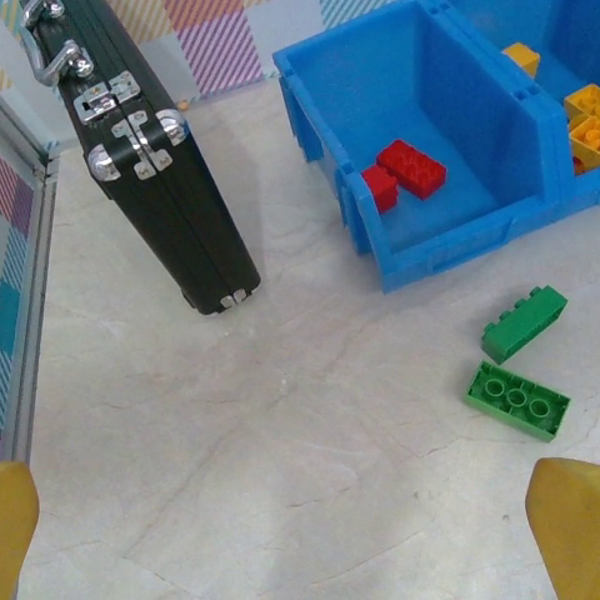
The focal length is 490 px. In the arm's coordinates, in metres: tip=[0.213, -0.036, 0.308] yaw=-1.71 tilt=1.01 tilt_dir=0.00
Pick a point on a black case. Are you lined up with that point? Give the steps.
Black case: pixel (143, 156)
Going straight down, the gripper lands at: (369, 565)
Offset right in the picture ≈ -0.101 m
Offset up in the picture ≈ 0.206 m
Picture right, in the arm's axes = (cos(yaw), sin(yaw)) = (cos(-1.71), sin(-1.71)) = (-0.139, -0.990)
Picture up, in the arm's axes = (-sin(yaw), cos(yaw)) = (0.990, -0.139)
Move = offset right × picture right + offset up × picture up = -0.101 × (-0.139, -0.990) + 0.206 × (0.990, -0.139) = (0.218, 0.071) m
Target = tip + move = (0.213, -0.036) + (0.218, 0.071) = (0.431, 0.035) m
Length of the move = √(0.218² + 0.071²) = 0.229 m
Lined up (within 0.02 m)? 0.229 ≥ 0.02, so no
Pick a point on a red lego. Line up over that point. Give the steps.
Red lego: pixel (415, 169)
Going straight down, the gripper lands at: (369, 565)
Offset right in the picture ≈ 0.080 m
Offset up in the picture ≈ 0.333 m
Picture right, in the arm's axes = (cos(yaw), sin(yaw)) = (cos(-1.71), sin(-1.71)) = (-0.139, -0.990)
Picture up, in the arm's axes = (-sin(yaw), cos(yaw)) = (0.990, -0.139)
Move = offset right × picture right + offset up × picture up = 0.080 × (-0.139, -0.990) + 0.333 × (0.990, -0.139) = (0.319, -0.125) m
Target = tip + move = (0.213, -0.036) + (0.319, -0.125) = (0.532, -0.161) m
Length of the move = √(0.319² + (-0.125)²) = 0.343 m
Lined up before the move (within 0.02 m)? 0.343 ≥ 0.02, so no
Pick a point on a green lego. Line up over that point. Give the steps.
Green lego: pixel (535, 409)
Going straight down, the gripper lands at: (369, 565)
Offset right in the picture ≈ 0.131 m
Offset up in the picture ≈ 0.097 m
Picture right, in the arm's axes = (cos(yaw), sin(yaw)) = (cos(-1.71), sin(-1.71)) = (-0.139, -0.990)
Picture up, in the arm's axes = (-sin(yaw), cos(yaw)) = (0.990, -0.139)
Move = offset right × picture right + offset up × picture up = 0.131 × (-0.139, -0.990) + 0.097 × (0.990, -0.139) = (0.078, -0.143) m
Target = tip + move = (0.213, -0.036) + (0.078, -0.143) = (0.291, -0.179) m
Length of the move = √(0.078² + (-0.143)²) = 0.163 m
Lined up before the move (within 0.02 m)? 0.163 ≥ 0.02, so no
